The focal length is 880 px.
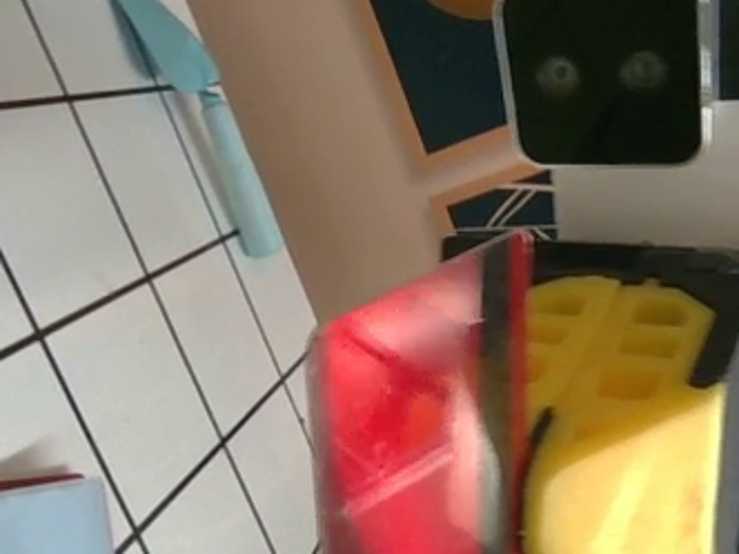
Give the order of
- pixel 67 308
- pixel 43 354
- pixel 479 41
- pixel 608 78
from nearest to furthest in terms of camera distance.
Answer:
pixel 608 78 < pixel 43 354 < pixel 67 308 < pixel 479 41

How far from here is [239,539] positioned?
0.47 m

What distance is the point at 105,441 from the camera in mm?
398

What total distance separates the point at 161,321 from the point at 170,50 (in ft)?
0.57

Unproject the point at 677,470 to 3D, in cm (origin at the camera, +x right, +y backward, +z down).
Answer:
(4.9, -13.6, 3.1)

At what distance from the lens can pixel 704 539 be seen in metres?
0.14

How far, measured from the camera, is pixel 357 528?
0.286 feet

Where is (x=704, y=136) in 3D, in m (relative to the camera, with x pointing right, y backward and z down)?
(0.070, -0.186, -0.029)

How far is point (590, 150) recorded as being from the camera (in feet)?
0.65

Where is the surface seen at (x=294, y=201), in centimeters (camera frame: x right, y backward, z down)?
(-5.9, -71.3, -5.9)

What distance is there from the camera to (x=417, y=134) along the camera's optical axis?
26.98 inches

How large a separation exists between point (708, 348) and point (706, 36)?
0.07 meters

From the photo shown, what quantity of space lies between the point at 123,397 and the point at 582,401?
12.60 inches

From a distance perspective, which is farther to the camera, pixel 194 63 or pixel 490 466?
pixel 194 63

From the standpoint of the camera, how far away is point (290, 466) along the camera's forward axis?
556 mm

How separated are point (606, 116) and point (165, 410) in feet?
1.04

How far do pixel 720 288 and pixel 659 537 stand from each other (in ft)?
0.18

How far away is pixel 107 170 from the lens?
47.5cm

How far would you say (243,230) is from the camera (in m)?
0.59

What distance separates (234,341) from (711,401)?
0.43 m

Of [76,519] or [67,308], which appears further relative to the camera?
[67,308]

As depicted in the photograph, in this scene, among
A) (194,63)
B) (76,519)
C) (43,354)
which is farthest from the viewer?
(194,63)

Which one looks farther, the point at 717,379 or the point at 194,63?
the point at 194,63
